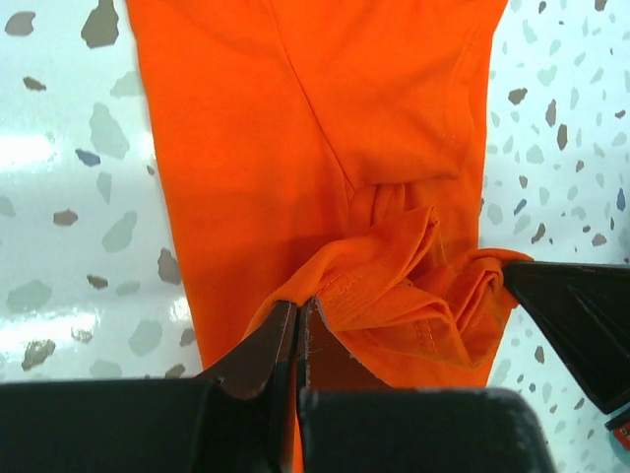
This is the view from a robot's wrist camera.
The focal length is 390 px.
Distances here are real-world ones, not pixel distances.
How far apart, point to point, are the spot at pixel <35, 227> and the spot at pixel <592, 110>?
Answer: ~0.405 m
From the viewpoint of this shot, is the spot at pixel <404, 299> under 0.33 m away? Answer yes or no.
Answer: yes
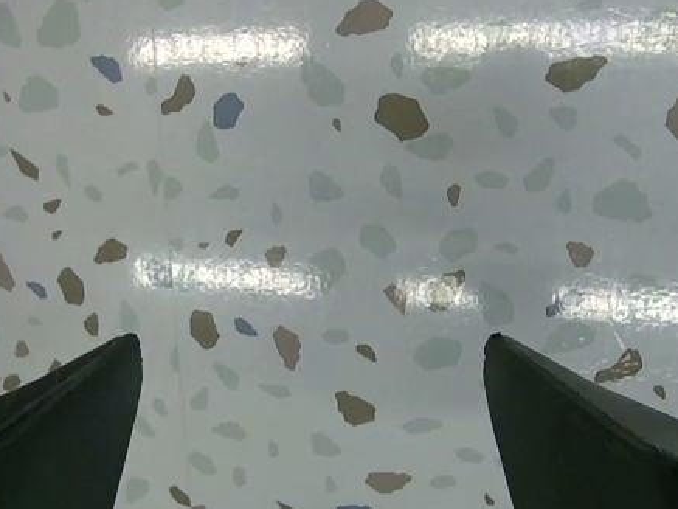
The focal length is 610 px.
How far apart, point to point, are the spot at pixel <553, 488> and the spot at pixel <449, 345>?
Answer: ~0.147 m
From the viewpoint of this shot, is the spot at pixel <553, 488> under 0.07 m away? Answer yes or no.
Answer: no
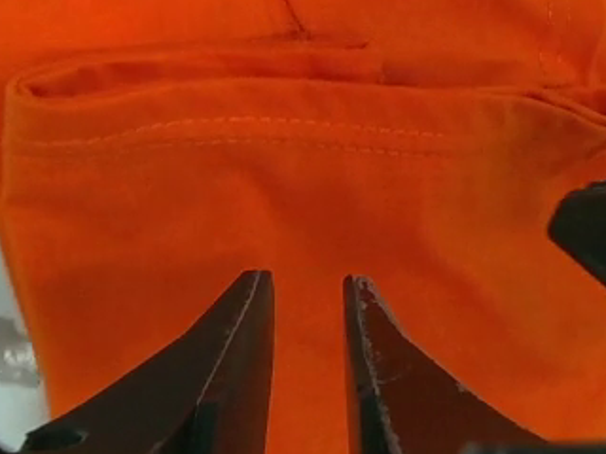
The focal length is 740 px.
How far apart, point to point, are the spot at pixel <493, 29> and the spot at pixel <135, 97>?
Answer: ~0.115 m
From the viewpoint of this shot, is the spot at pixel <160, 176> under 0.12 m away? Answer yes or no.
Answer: no
